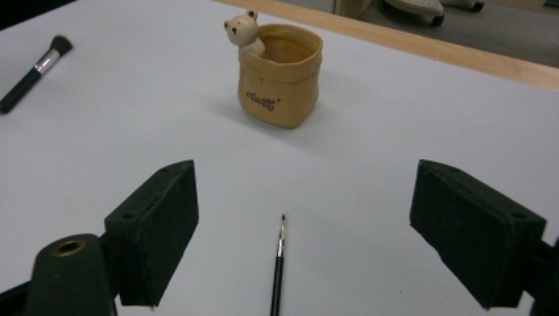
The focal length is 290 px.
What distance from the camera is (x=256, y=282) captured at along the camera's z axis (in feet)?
0.659

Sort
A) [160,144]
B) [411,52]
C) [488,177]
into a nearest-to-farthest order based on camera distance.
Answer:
[488,177]
[160,144]
[411,52]

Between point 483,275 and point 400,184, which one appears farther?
point 400,184

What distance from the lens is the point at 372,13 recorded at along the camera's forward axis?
176.6cm

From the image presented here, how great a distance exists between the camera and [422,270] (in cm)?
20.2

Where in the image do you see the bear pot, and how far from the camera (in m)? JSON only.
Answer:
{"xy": [280, 74], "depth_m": 0.246}

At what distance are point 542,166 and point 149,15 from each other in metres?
0.566

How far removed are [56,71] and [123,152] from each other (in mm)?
204

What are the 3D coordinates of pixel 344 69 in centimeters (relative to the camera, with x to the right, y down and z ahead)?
(8.4, -11.3, 36.4)

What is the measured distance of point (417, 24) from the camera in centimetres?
166.3

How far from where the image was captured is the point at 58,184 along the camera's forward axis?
0.260m

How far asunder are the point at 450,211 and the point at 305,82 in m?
0.200

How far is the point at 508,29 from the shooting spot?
1.588 meters

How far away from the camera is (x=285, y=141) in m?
0.287

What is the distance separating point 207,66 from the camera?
1.237 ft

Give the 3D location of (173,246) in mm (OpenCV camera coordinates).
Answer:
(-29, 25, 79)

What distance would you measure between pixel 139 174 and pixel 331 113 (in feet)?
0.663

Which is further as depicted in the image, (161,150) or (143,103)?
(143,103)
